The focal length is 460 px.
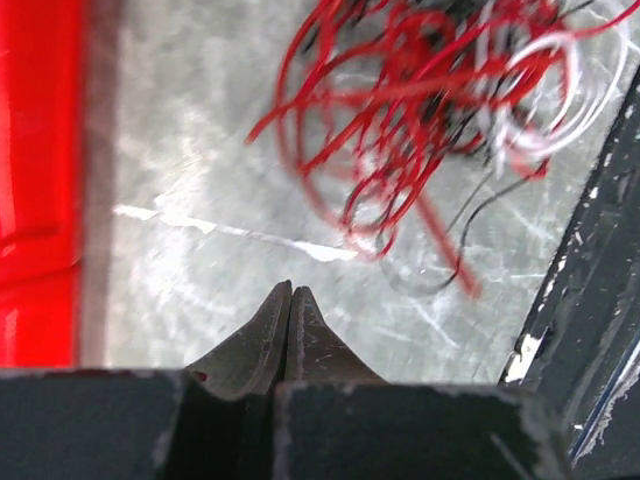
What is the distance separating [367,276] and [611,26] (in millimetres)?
152

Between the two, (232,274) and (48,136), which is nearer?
(48,136)

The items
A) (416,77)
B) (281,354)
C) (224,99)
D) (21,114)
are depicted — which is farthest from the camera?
(224,99)

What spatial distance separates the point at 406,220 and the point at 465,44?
80mm

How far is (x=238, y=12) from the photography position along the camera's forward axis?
180 millimetres

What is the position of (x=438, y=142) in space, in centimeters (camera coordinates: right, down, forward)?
(5.1, -4.2, 19.7)

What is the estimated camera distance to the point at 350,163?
0.205 metres

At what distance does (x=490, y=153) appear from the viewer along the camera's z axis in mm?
209

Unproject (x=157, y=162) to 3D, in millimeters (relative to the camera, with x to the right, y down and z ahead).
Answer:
(-71, -34, 197)

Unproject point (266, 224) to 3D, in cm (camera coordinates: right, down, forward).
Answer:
(-2.5, -0.7, 21.1)

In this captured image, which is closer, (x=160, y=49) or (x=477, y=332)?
(x=160, y=49)

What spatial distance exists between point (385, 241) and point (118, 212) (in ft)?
0.406

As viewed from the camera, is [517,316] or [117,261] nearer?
[117,261]

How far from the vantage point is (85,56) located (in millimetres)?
180

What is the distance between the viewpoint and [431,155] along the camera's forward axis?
7.89 inches

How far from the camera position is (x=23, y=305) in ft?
0.547

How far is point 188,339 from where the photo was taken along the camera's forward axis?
0.749 ft

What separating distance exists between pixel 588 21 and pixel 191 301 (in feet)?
0.710

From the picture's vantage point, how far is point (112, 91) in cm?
18.6

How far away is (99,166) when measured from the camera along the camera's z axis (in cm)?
19.5

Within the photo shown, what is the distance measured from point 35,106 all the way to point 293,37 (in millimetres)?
99

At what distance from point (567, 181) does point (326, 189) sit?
115 mm

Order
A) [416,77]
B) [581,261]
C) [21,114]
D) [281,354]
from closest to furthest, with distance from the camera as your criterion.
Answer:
[281,354]
[21,114]
[416,77]
[581,261]
